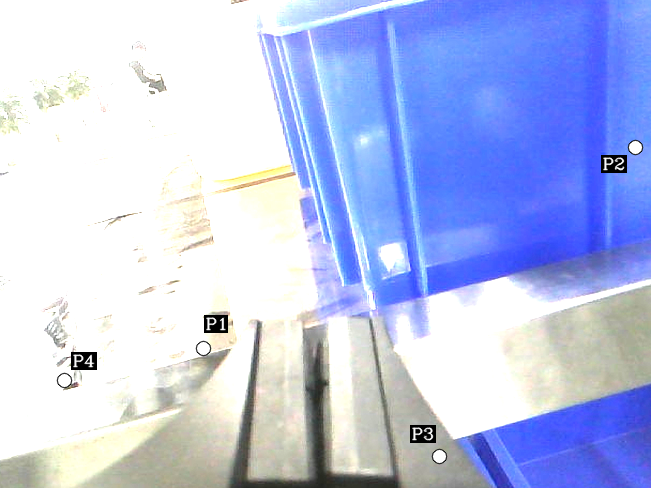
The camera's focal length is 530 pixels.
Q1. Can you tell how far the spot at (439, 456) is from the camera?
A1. 0.075 m.

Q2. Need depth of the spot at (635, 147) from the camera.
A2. 0.267 m.

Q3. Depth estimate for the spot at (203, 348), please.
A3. 0.301 m.

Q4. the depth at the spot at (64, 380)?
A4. 0.299 m.

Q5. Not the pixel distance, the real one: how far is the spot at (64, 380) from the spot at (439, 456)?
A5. 0.280 m.

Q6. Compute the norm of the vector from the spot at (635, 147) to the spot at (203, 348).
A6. 0.250 m.

